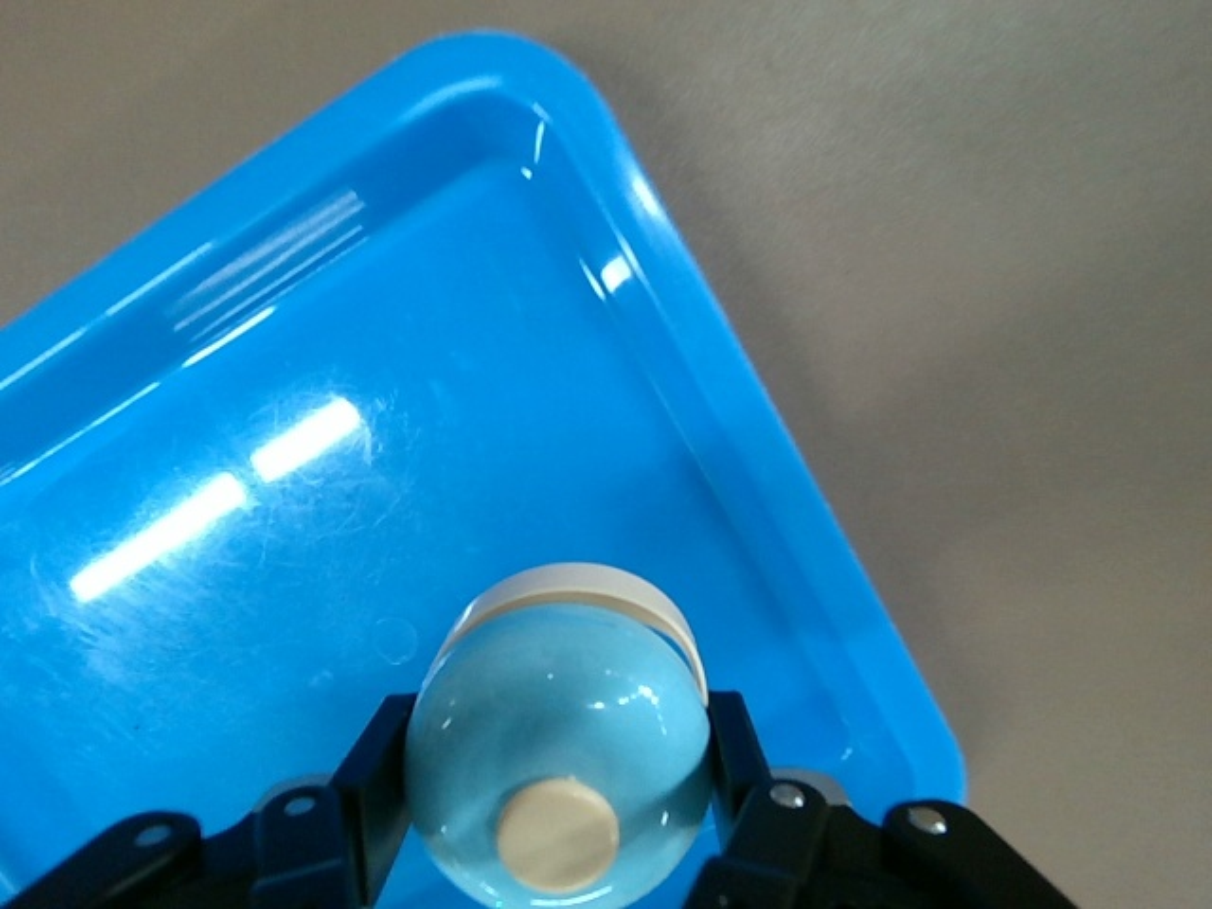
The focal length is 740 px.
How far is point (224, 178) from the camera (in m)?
0.181
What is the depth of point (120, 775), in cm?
24.9
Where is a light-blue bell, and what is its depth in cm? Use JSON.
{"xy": [555, 756], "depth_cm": 11.8}
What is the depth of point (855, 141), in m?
0.204
